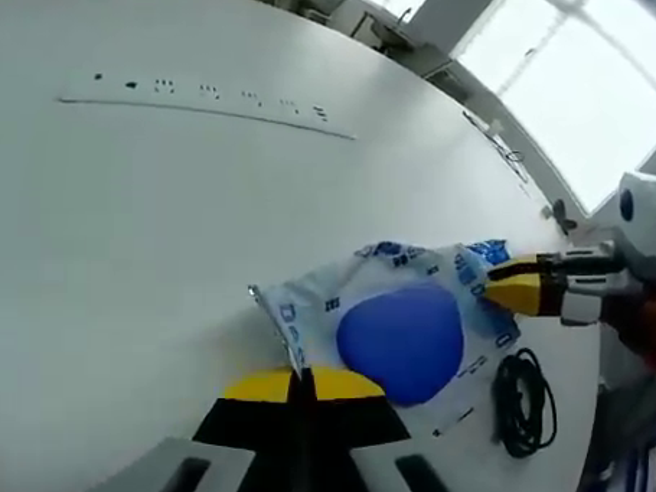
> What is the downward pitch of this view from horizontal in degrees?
42
